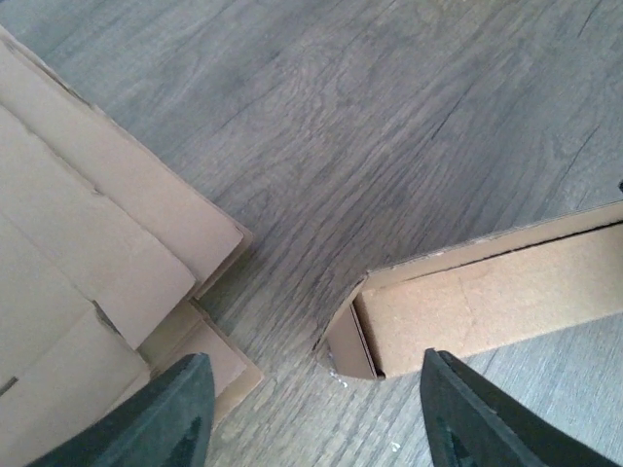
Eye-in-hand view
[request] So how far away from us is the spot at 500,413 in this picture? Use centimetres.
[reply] 6.1
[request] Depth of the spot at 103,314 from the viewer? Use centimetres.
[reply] 24.8
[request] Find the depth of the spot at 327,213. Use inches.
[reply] 11.3
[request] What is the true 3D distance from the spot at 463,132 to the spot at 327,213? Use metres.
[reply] 0.136
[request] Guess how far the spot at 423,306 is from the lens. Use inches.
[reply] 5.1
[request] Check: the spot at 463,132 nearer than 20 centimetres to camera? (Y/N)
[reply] N.
